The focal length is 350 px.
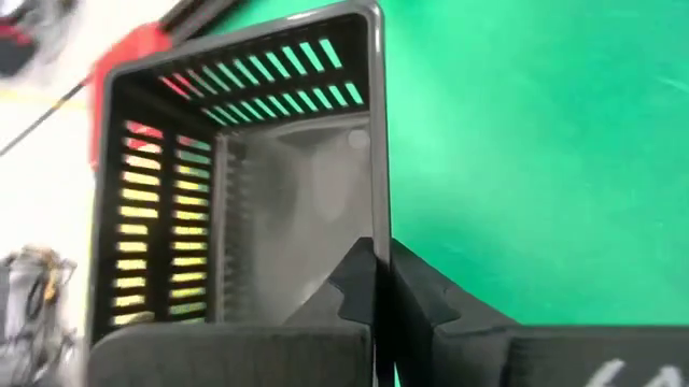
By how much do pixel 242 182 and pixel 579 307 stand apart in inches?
7.89

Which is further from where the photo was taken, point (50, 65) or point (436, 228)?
point (50, 65)

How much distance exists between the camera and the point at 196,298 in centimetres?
16.5

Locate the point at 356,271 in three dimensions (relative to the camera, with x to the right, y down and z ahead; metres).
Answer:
(0.002, 0.017, 0.081)

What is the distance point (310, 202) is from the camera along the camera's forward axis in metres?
0.163

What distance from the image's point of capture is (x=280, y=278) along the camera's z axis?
163mm

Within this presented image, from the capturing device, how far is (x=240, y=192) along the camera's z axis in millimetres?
177

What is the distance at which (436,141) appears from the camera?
259 millimetres

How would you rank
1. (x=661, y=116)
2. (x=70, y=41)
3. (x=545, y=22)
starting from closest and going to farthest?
(x=661, y=116) < (x=545, y=22) < (x=70, y=41)

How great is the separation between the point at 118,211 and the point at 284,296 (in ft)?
0.256

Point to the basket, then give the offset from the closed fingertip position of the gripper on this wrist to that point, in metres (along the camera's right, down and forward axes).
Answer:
[242, 194], offset (-0.063, -0.020, 0.066)

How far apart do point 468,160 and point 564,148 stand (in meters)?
0.058

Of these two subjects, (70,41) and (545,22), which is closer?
(545,22)

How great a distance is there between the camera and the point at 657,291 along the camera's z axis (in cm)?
18.3

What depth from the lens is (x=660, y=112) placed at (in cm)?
19.9

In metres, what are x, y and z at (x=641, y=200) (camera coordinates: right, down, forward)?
(0.166, 0.002, 0.195)

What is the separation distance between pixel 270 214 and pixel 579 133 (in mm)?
194

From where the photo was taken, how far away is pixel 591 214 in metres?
0.204
